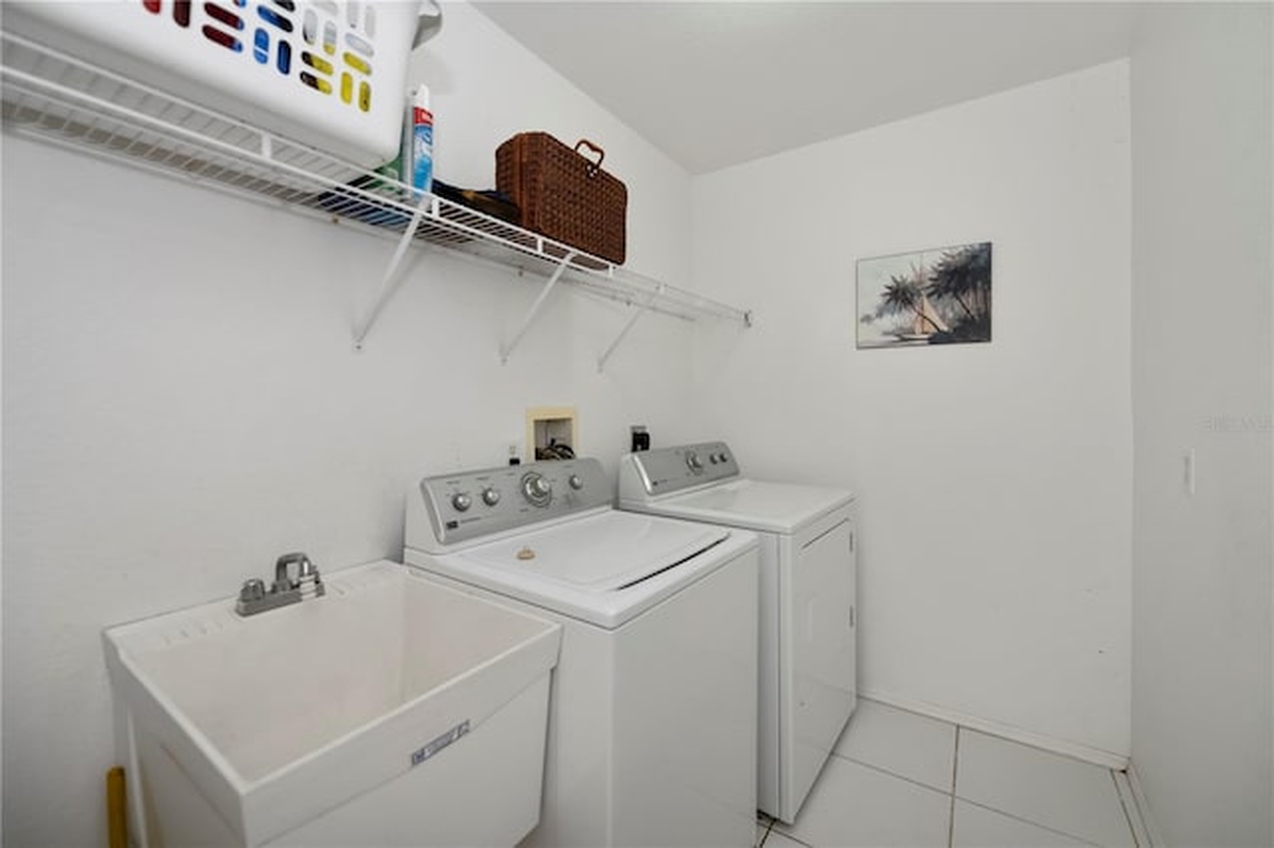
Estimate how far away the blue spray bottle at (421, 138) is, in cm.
121.1
